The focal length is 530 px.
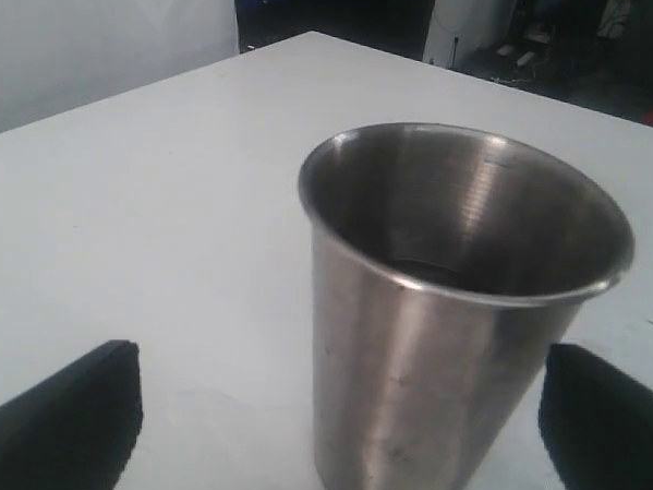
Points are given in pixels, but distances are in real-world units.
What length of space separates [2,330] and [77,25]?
0.32m

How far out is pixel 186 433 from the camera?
0.704 feet

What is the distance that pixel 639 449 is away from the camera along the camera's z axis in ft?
0.28

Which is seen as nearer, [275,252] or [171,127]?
[275,252]

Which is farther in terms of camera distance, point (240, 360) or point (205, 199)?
point (205, 199)

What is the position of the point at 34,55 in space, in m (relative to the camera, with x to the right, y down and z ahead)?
(-0.239, -0.155, 0.442)

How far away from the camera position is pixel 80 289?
0.893ft

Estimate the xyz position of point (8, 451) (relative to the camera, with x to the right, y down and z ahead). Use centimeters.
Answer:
(-4.4, 2.8, 7.6)

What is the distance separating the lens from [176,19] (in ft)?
1.82

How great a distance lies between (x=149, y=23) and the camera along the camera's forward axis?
1.737 feet

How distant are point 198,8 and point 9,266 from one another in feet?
1.30

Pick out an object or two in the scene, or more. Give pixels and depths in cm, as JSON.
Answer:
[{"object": "tumbler", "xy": [455, 319], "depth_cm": 11.5}]

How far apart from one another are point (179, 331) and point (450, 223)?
0.14 m

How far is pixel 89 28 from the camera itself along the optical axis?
0.48m

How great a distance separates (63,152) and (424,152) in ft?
0.99

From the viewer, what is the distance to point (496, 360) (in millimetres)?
125

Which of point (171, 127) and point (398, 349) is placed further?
point (171, 127)

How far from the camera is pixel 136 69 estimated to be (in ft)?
1.76
